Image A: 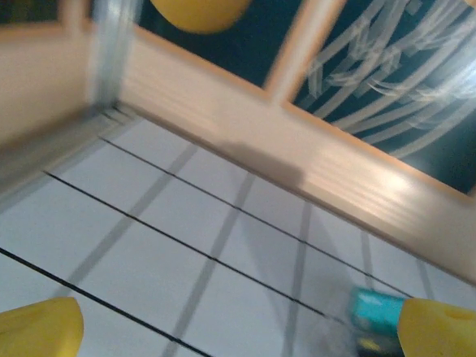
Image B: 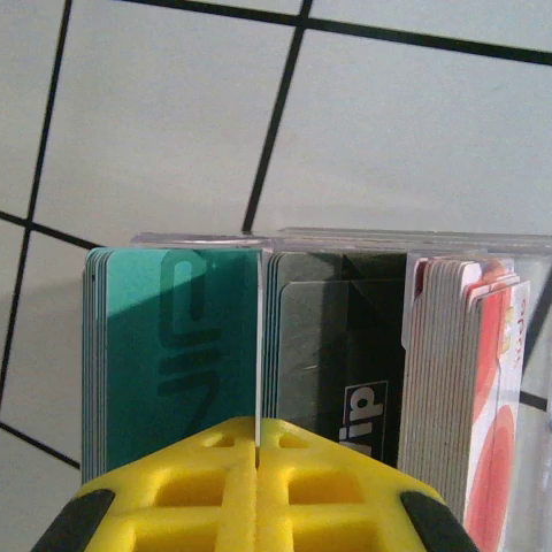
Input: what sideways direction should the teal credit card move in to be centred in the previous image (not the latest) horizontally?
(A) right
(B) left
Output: B
